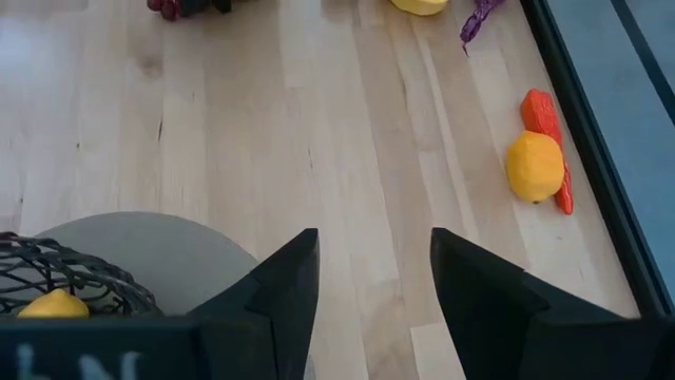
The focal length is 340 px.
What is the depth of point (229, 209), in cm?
35.6
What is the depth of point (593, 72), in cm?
139.9
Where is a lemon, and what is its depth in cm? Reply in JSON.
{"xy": [535, 164], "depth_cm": 35.1}
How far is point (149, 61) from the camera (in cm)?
40.2
